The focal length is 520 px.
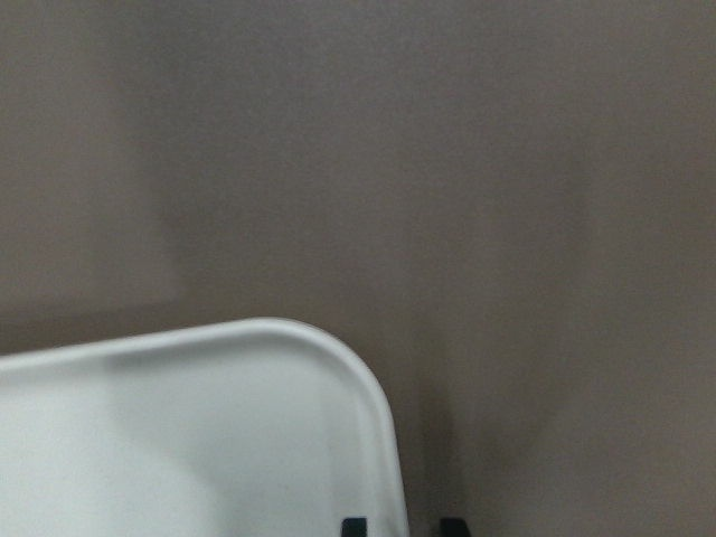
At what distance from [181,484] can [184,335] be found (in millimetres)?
45

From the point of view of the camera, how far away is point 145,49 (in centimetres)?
13.6

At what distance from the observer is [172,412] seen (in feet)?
0.48

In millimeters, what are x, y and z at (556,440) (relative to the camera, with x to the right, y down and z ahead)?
(59, 52, 156)

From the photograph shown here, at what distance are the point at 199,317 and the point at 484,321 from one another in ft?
0.27

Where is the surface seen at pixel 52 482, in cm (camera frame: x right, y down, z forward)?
(-8.9, 6.2, 14.8)

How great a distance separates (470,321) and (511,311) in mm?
12

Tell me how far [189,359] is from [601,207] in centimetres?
12.3

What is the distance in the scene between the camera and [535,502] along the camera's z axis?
6.28 inches

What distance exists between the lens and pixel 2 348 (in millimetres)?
150

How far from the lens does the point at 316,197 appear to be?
0.14 metres

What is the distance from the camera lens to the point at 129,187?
142 millimetres

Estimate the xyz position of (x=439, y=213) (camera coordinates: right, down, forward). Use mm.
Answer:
(22, -15, 144)

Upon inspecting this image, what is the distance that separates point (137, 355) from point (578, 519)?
0.14 metres

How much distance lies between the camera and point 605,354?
0.15 metres

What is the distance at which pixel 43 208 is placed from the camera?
5.62 inches

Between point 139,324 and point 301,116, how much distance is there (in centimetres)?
7.5

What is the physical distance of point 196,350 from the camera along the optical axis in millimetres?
146
